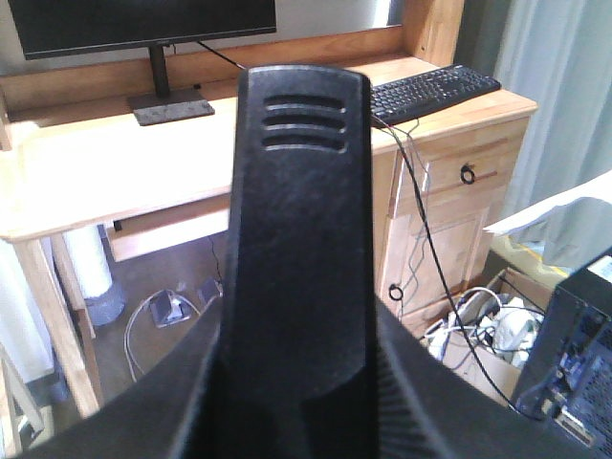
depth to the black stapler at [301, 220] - 104mm.
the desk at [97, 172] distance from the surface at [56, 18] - 303mm.
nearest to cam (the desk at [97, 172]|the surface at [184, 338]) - The surface at [184, 338].
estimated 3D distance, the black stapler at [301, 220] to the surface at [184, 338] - 34mm.
